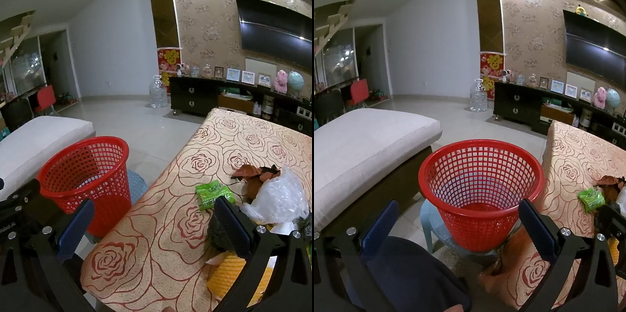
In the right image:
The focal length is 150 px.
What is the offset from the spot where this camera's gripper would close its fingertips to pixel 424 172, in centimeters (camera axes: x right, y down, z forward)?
(-6.4, -1.2, 10.6)

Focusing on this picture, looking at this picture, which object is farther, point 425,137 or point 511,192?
point 425,137

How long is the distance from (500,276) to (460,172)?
0.237 meters

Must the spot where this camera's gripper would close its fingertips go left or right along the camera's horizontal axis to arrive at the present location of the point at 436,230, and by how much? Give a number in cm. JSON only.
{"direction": "left", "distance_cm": 6.7}

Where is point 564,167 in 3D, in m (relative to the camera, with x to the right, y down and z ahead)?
(0.255, 0.029, 0.343)

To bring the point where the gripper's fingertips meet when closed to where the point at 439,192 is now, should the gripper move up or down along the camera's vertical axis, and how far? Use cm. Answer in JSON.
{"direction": "down", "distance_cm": 3.6}

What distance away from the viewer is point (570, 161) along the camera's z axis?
0.364 m

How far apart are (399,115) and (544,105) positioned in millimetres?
1308

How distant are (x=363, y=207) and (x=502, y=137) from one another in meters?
1.187

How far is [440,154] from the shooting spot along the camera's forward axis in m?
0.296

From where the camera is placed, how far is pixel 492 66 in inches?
65.80

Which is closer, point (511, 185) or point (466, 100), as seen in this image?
point (511, 185)

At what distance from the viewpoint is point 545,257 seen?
0.064 metres

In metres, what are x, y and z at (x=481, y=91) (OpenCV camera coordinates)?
(0.156, -0.822, 1.772)

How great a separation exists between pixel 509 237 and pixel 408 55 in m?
3.167

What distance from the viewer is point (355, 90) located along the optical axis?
1486 mm

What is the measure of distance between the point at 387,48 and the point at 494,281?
3.968m

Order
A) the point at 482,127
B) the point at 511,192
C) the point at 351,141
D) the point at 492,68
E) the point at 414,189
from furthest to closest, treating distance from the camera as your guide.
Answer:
the point at 492,68
the point at 482,127
the point at 414,189
the point at 351,141
the point at 511,192

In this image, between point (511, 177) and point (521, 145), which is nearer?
point (511, 177)

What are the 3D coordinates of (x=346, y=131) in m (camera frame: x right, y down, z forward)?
(-0.526, -0.113, 0.468)

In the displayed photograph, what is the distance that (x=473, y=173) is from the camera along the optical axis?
0.355m

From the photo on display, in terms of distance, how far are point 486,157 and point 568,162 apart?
0.249 m

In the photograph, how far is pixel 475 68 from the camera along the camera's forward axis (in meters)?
1.829

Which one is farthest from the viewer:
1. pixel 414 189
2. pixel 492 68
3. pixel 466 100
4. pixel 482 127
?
pixel 466 100

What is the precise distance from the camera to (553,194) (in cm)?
27.1

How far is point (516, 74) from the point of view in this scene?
1357mm

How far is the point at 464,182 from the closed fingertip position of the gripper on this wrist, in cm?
22.7
